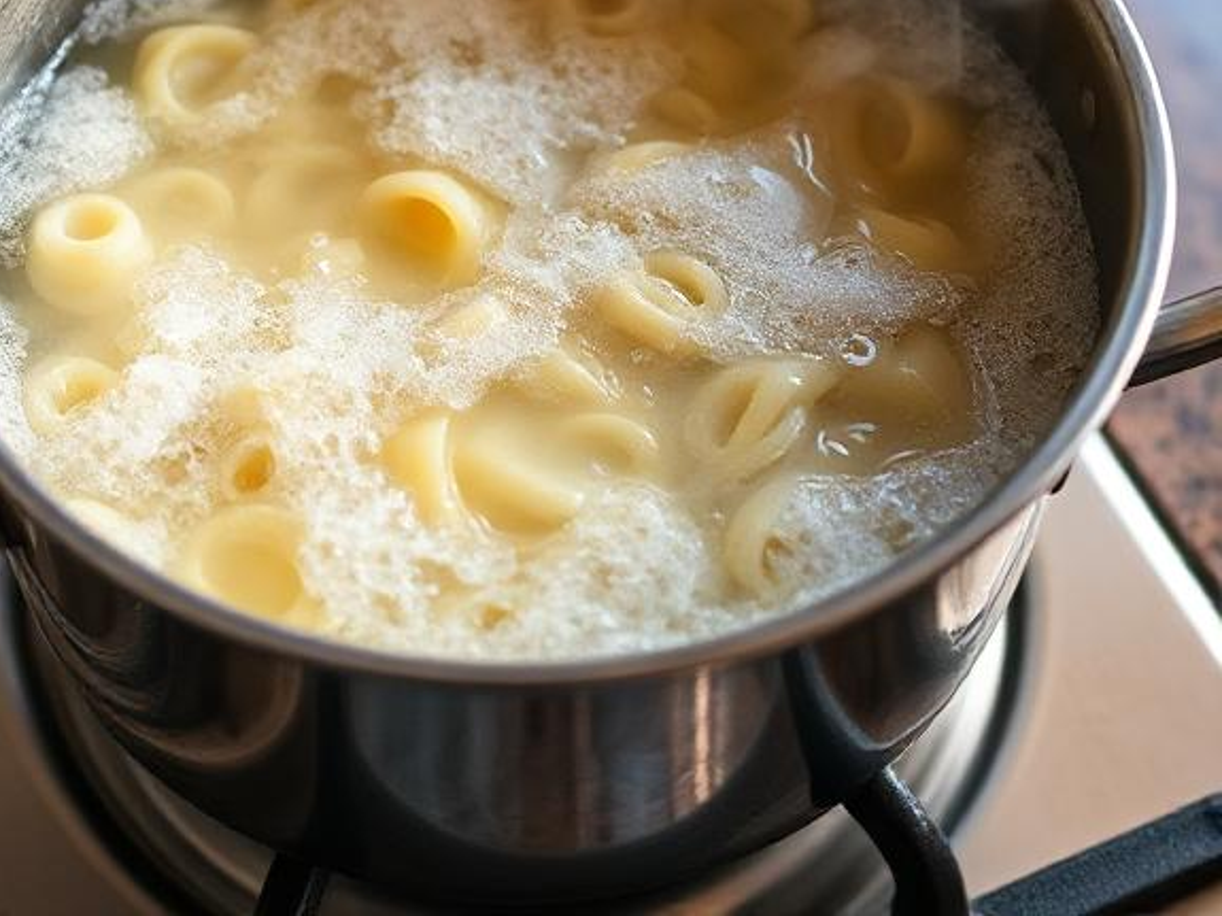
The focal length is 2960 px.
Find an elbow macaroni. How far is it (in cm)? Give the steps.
Position in the image: (753, 413)
Edge pixels: (698, 460), (821, 360)
Apparent size = sqrt((821 - 698)^2 + (460 - 360)^2) = 159 px
Physical size ≈ 2.9 cm
Depth = focal length * physical size / apparent size = 2960 * 2.9 / 159 = 54.0 cm
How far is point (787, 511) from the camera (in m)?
0.517
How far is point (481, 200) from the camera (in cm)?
57.6
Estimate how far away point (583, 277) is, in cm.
56.1
